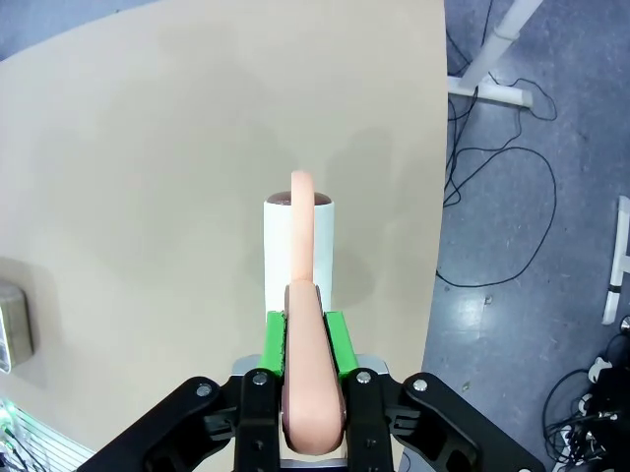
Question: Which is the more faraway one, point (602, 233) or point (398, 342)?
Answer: Point (602, 233) is deeper.

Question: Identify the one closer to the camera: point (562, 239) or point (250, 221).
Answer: Point (250, 221) is closer.

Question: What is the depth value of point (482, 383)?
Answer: Point (482, 383) sits about 117.8 cm away.

